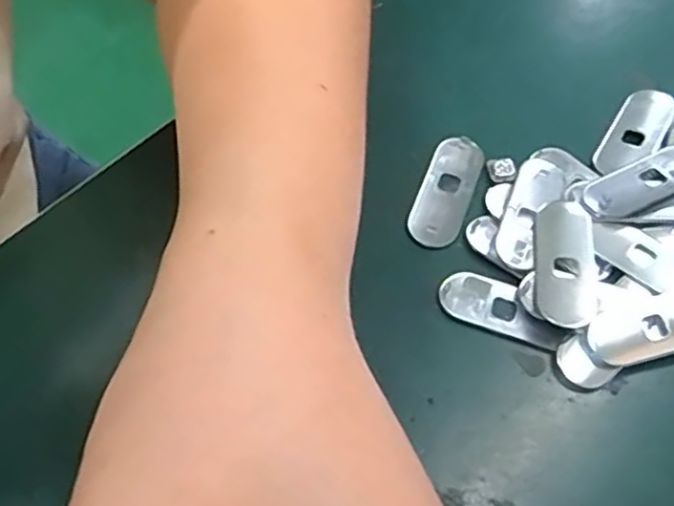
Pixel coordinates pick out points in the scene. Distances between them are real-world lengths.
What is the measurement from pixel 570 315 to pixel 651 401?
0.121ft

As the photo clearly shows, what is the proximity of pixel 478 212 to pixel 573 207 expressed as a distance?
34mm

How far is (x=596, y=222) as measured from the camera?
239 mm

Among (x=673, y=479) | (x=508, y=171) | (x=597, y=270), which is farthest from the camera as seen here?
(x=508, y=171)

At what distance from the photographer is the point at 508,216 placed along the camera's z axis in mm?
243

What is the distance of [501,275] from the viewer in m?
0.231

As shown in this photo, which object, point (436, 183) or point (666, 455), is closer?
point (666, 455)

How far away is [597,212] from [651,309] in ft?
0.134

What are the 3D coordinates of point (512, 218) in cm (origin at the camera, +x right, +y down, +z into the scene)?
(6.4, -1.3, 24.3)

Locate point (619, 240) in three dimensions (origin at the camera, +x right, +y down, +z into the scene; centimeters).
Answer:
(10.0, -0.5, 23.6)

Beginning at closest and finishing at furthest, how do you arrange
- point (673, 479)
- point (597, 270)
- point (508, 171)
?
1. point (673, 479)
2. point (597, 270)
3. point (508, 171)

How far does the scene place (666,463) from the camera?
20.2 centimetres

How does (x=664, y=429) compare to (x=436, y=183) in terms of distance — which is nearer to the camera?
(x=664, y=429)

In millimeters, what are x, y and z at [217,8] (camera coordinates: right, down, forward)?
(-35, -71, 193)

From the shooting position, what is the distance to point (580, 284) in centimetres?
22.3

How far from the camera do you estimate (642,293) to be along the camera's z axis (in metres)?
0.223

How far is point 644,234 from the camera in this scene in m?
0.236

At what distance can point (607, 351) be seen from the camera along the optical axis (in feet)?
0.701

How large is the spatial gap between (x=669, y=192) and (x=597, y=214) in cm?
2.9

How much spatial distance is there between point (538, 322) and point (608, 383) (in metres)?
0.029

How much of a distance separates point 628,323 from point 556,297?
24 millimetres

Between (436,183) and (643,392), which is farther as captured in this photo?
(436,183)

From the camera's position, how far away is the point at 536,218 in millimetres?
241
